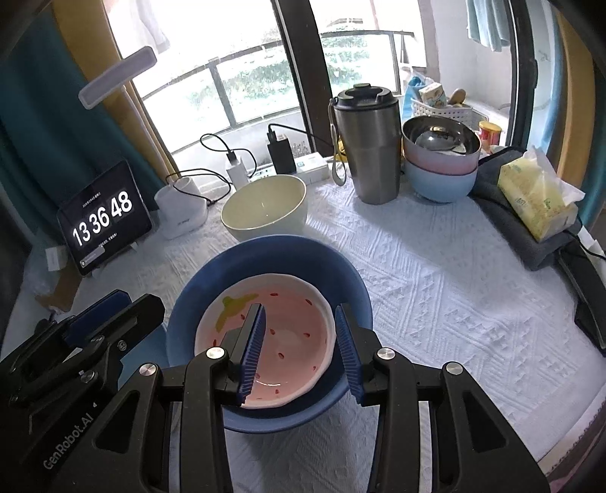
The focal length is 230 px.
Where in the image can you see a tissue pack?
[537,197]

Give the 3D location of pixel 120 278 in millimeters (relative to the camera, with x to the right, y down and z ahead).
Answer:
(-351, 61, 356)

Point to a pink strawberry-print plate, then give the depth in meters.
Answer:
[287,322], 0.224 meters

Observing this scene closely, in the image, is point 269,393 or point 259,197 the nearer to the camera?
point 269,393

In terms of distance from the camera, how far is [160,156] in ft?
1.319

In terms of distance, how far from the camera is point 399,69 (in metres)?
1.500

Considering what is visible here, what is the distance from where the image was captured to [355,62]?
58.10 inches

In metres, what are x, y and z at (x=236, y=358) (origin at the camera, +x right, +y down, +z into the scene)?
(-0.023, 0.040, 0.076)

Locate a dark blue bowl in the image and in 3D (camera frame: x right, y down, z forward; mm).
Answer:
(287, 250), at (-11, 2, 214)

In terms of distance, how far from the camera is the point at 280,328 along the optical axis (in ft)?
0.739

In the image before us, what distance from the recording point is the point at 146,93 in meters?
1.300

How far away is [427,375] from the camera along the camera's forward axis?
0.067 m

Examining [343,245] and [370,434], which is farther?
[343,245]

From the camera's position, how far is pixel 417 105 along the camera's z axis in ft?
1.117

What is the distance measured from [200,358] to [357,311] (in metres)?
0.114

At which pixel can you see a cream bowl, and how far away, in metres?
(264, 209), 0.351 metres

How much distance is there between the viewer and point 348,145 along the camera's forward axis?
0.287m

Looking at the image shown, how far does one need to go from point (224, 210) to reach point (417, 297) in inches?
10.51

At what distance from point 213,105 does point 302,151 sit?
0.854 meters

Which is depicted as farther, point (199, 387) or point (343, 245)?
point (343, 245)

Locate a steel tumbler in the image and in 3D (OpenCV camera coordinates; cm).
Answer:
(367,148), at (8.7, -12.7, 27.1)

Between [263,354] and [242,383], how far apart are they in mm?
154
